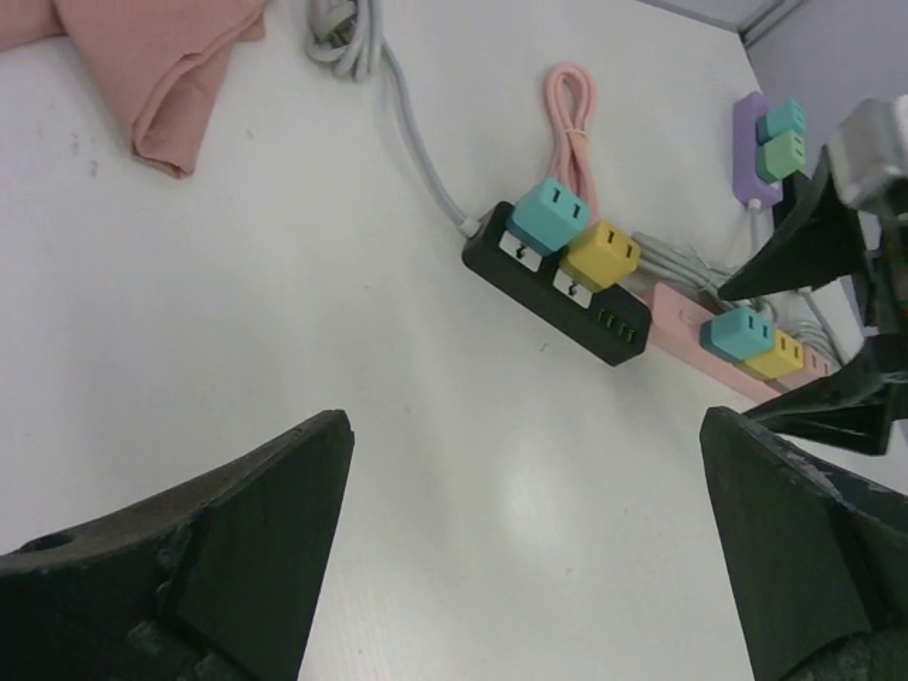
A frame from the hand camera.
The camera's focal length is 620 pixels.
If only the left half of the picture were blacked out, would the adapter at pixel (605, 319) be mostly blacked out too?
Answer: no
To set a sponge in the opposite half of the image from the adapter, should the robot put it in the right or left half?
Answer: left
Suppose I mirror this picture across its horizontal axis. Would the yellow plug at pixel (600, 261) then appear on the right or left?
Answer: right
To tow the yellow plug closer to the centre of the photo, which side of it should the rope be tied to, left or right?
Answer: left
